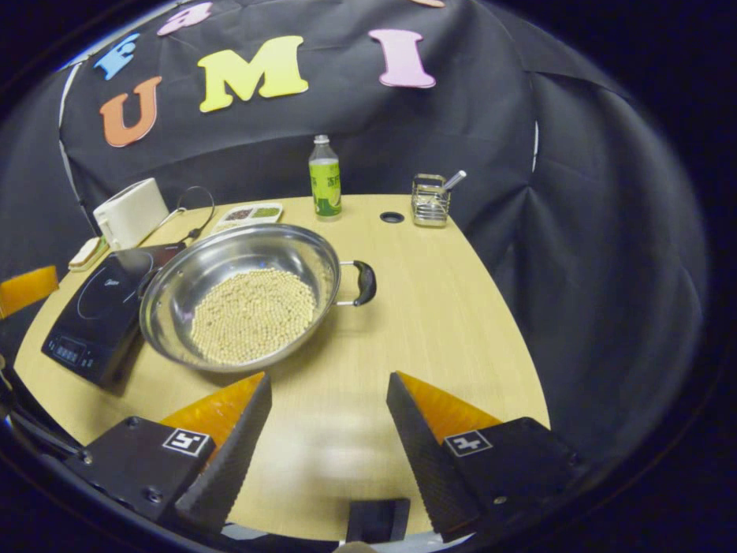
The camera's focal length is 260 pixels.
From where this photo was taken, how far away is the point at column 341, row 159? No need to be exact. 27 inches.
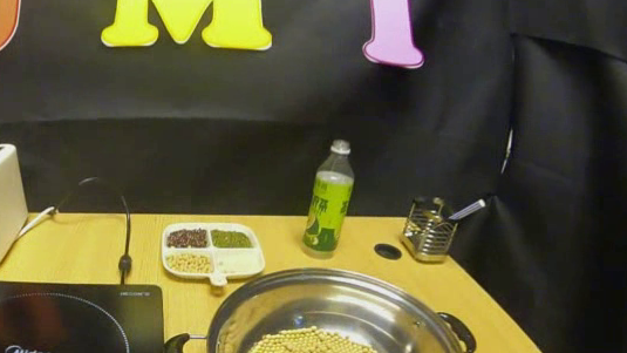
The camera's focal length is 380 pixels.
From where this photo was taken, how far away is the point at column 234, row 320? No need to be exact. 13 inches.
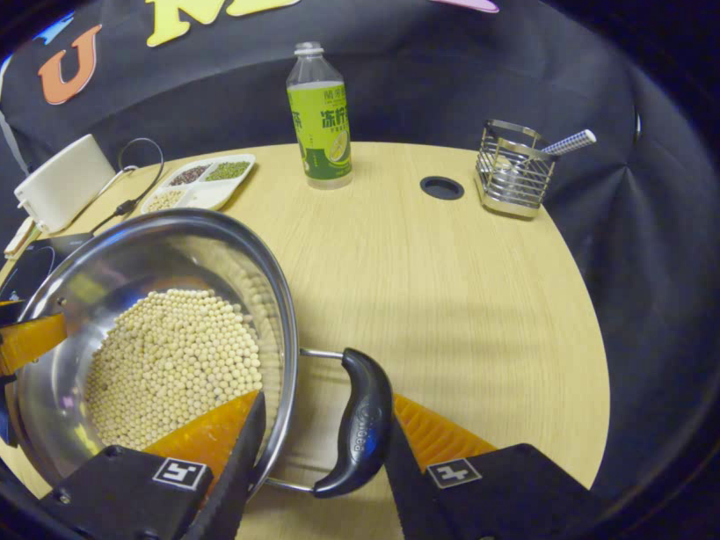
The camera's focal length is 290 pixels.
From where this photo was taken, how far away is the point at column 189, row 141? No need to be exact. 20 inches.
